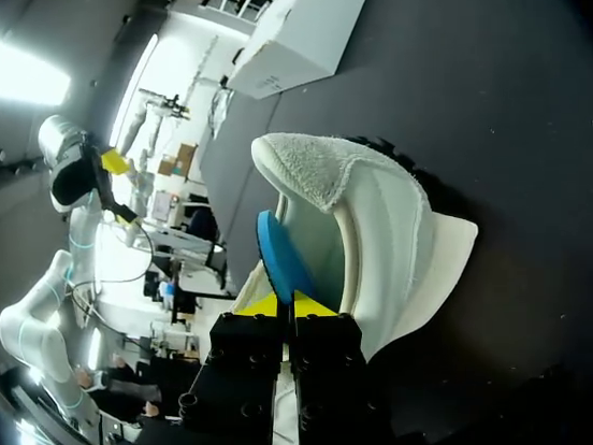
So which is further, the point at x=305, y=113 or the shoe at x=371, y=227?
Probably the point at x=305, y=113.
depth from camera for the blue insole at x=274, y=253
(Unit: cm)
Somewhere near 10.7 cm.
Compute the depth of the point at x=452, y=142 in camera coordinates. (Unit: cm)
About 12.4 cm.
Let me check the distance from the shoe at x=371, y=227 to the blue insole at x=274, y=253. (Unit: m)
Estimated: 0.046 m.
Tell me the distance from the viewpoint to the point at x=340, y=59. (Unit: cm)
25.9 cm from the camera.
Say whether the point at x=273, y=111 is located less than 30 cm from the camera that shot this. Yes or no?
No
